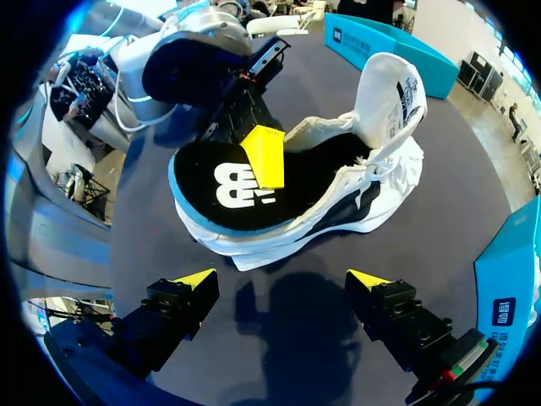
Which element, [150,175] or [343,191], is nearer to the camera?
[343,191]

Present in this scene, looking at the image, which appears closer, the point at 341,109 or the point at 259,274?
the point at 259,274

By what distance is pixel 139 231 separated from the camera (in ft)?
0.744

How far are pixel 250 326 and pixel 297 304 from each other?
0.200ft

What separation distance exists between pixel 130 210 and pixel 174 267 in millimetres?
163

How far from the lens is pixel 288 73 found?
0.343m

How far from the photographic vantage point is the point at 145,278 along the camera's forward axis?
0.649 feet

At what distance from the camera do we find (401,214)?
0.662ft

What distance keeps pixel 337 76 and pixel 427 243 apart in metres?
0.398

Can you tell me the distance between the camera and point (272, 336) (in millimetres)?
165

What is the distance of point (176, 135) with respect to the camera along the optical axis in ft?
0.970

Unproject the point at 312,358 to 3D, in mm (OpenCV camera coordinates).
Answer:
(35, 175, 150)

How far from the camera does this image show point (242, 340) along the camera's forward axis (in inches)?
6.48

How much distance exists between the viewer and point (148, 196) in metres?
0.249

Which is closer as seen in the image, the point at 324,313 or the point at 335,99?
the point at 324,313

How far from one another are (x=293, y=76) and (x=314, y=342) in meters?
0.493

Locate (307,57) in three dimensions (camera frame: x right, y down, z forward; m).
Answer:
(0.073, -0.438, 0.378)
